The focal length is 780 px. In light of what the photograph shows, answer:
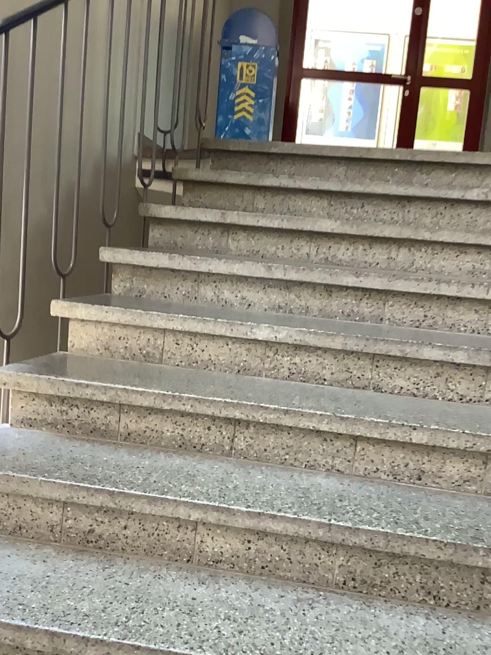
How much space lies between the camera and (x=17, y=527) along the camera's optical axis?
5.78 feet

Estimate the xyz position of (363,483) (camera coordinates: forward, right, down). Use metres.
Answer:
(1.82, 0.28, 0.37)

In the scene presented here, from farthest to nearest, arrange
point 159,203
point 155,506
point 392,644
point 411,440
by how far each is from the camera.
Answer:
1. point 159,203
2. point 411,440
3. point 155,506
4. point 392,644

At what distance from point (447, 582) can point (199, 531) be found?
0.53 m

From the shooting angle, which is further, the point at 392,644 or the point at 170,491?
the point at 170,491

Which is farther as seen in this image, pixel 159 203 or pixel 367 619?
pixel 159 203

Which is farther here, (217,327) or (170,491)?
(217,327)

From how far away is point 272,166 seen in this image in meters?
3.23

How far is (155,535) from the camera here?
1689 mm

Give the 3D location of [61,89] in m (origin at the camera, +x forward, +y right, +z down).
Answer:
(2.75, -0.64, -0.82)

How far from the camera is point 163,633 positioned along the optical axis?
1390 millimetres

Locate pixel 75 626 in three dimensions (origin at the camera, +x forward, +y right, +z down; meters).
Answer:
(1.40, -0.31, 0.54)

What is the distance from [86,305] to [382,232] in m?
1.05

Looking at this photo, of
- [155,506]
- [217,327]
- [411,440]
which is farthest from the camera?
[217,327]

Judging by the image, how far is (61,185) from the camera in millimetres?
2507

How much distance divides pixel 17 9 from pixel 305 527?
196 cm

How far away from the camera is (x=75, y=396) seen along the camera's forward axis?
201 centimetres

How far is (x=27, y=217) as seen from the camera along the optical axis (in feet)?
7.54

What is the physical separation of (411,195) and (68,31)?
1.41 metres

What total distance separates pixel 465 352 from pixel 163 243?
1.22 m

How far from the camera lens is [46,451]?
1877mm

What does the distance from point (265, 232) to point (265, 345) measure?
710 mm

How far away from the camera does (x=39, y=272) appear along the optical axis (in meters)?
2.33
